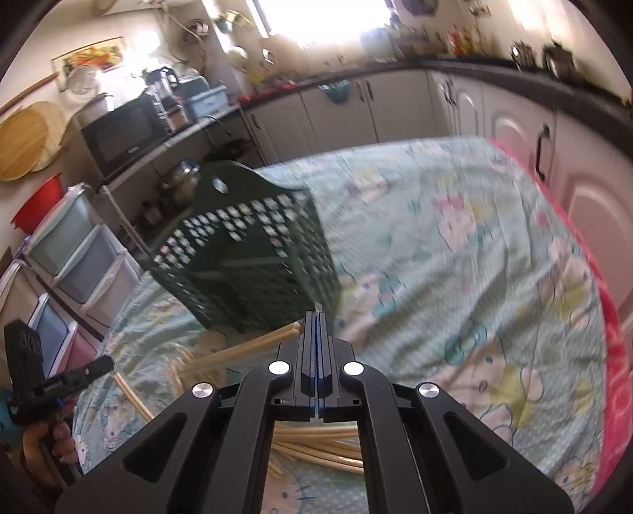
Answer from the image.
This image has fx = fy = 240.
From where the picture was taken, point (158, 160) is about 119.8 cm away.
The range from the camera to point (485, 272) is 20.3 cm.
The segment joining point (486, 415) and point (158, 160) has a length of 171.1 cm.
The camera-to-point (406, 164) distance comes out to 40.0 cm.
